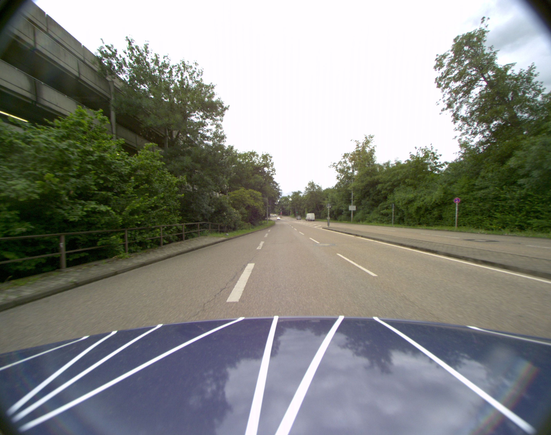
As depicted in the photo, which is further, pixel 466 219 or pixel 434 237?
pixel 466 219

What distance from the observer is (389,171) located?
1339 inches

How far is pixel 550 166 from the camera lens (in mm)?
10253

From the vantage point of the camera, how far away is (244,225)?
899 inches

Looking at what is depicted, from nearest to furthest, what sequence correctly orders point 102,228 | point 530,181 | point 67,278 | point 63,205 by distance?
point 67,278
point 63,205
point 102,228
point 530,181

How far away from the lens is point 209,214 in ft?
57.4

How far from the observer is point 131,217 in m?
7.59

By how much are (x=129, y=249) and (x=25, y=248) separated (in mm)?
2689

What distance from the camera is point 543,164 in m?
10.8

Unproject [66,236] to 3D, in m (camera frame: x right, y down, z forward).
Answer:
(-6.37, 0.50, 5.87)

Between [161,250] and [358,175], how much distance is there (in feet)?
102

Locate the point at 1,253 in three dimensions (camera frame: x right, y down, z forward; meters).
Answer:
(-6.43, 0.79, 4.53)

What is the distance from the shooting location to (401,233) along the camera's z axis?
1553cm

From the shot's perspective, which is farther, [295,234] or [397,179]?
[397,179]

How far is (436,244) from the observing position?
9.89 metres

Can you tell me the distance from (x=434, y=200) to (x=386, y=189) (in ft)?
34.9

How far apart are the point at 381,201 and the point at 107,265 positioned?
3449 cm

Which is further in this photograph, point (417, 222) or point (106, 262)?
point (417, 222)

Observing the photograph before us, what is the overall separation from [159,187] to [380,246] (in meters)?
12.1

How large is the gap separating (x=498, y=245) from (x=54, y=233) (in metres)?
17.4

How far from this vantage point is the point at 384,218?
2896 cm

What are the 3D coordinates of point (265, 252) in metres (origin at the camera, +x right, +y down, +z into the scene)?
(-0.51, 1.55, 8.99)

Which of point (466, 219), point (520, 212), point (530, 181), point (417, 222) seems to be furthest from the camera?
point (417, 222)
